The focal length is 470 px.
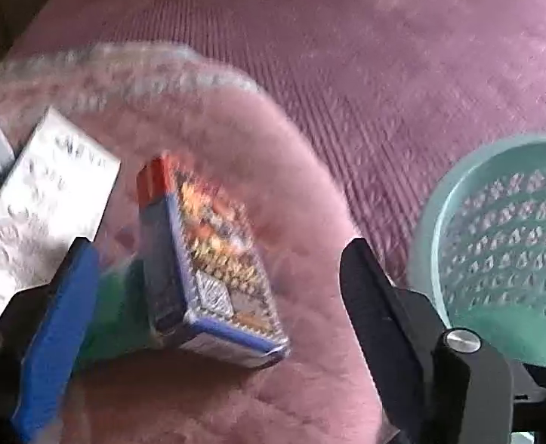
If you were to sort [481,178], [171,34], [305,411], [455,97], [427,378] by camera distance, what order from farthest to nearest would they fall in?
[171,34] > [455,97] > [481,178] > [305,411] > [427,378]

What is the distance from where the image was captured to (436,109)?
627 millimetres

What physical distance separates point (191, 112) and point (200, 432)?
8.18 inches

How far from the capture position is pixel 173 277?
0.153 metres

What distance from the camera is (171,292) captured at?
150 millimetres

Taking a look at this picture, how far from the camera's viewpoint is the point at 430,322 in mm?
87

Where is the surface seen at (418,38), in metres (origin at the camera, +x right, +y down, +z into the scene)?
(0.278, -0.328, 0.783)

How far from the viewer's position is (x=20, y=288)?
17.3cm

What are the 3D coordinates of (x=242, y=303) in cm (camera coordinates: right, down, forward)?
(-1.1, 3.1, 17.3)

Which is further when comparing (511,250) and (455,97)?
(455,97)

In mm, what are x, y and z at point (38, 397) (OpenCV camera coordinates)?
(-40, 33, 72)

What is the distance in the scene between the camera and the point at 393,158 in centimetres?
56.3

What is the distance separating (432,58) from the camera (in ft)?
2.389

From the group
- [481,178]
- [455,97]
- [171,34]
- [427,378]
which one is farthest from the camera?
[171,34]

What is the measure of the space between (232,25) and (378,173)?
0.500 m

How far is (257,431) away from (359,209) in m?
0.364

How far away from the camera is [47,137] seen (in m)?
0.217

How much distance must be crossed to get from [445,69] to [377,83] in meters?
0.132

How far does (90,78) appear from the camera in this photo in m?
0.346

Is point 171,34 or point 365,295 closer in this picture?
point 365,295

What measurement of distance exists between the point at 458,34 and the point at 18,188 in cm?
83.8

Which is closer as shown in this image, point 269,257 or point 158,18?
point 269,257

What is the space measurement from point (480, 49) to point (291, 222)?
705 millimetres
